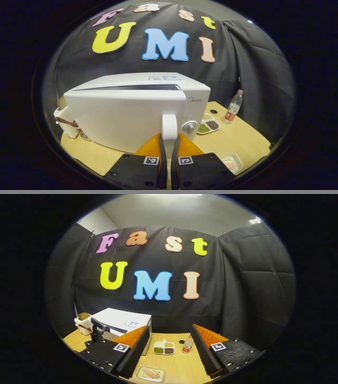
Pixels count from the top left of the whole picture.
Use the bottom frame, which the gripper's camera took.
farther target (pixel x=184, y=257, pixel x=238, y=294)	Pixel x=184, y=257.
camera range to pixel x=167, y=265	0.759 metres.
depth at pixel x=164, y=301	0.772 metres.
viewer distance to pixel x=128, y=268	0.700 metres.
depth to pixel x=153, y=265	0.737 metres.
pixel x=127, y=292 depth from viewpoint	0.714 metres.
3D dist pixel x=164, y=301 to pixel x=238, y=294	0.676 metres.
